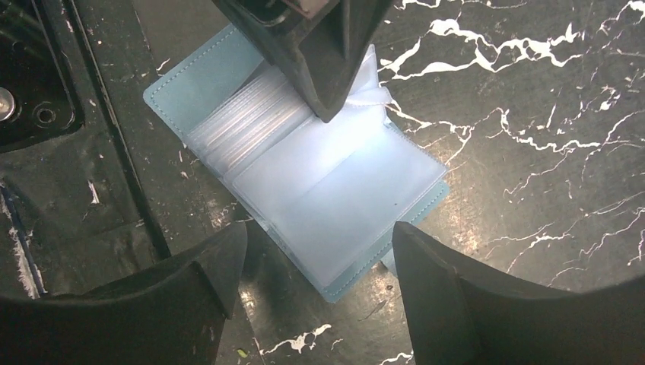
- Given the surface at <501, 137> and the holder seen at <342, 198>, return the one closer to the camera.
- the holder seen at <342, 198>
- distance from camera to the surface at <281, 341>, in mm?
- about 197mm
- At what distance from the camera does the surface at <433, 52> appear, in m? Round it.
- about 0.22m
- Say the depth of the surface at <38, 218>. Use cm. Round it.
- about 18cm
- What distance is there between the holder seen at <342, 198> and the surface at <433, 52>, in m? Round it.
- about 0.12m
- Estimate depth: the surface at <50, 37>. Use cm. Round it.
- about 19cm
